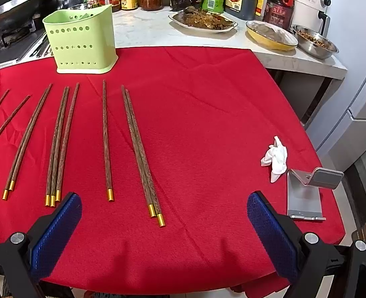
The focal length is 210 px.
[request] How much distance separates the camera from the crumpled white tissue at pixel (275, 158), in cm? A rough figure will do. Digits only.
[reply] 27
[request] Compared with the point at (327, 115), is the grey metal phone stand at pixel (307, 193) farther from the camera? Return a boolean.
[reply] false
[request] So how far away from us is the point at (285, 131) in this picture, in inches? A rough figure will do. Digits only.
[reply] 13
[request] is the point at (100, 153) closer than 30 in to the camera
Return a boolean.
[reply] true
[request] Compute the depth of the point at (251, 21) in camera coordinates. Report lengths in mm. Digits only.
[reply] 582
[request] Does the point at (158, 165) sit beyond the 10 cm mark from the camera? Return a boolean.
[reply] true
